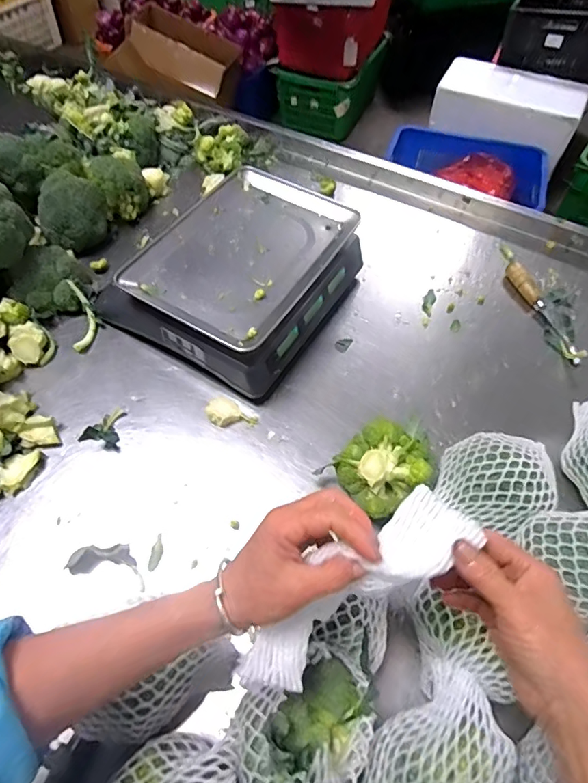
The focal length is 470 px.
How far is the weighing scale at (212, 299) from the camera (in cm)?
75.7
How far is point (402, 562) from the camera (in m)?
0.323
